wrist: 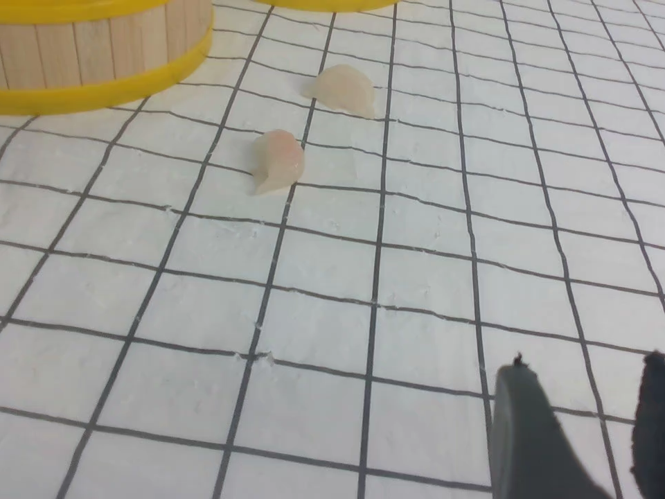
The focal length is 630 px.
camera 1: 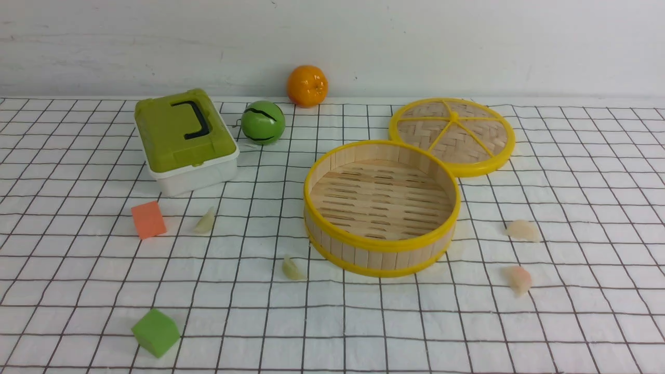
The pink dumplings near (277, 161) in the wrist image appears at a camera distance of 34.5 cm.
